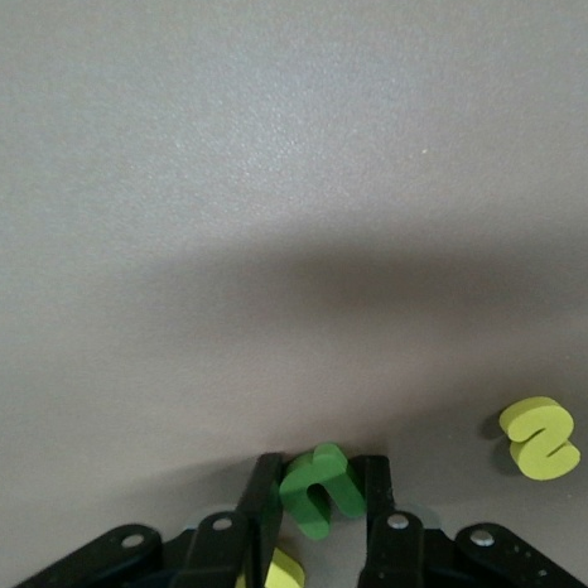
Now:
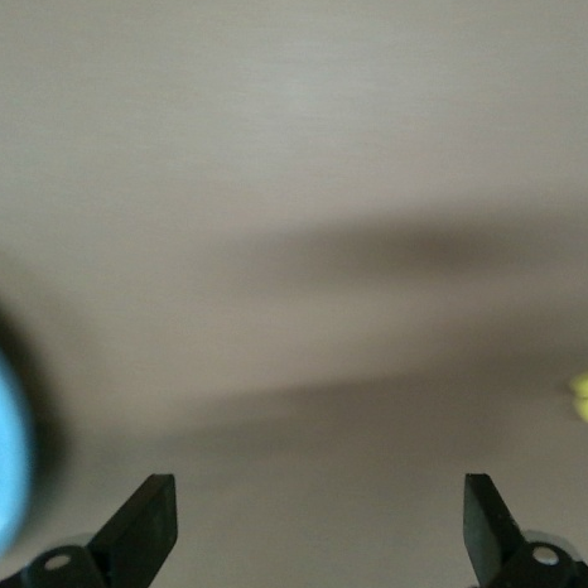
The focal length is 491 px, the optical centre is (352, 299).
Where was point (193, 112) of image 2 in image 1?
out of view
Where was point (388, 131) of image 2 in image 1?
[145, 59]
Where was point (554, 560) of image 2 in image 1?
on the gripper
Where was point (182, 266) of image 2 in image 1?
out of view
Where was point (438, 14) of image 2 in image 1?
out of view
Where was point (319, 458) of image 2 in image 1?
hidden
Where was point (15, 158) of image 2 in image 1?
out of view
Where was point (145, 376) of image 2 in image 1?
out of view
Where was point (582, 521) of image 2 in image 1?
out of view
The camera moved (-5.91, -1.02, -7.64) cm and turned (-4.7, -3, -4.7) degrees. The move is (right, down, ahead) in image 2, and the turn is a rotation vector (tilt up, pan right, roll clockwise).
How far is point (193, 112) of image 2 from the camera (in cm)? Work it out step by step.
Same point in image 1: out of view, so can't triangulate
Depth ≈ 20.8 cm
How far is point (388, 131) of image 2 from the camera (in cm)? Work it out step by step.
Same point in image 1: (145, 59)
Lens distortion: small
With the camera's turn undone = (145, 59) rotated by (4.7, 3, 4.7) degrees = (188, -3)
Parallax in x = 188 − 388 = -200 px
Pixels from centre = 188 − 352 = -164 px
Depth = (focal length × move right − pixels from centre × move ahead) ÷ parallax = (491 × (-5.91) − (-164) × (-7.64)) ÷ (-200) = (-2901.81 − 1252.96) ÷ (-200) = -4154.77 ÷ (-200) = 20.8 cm
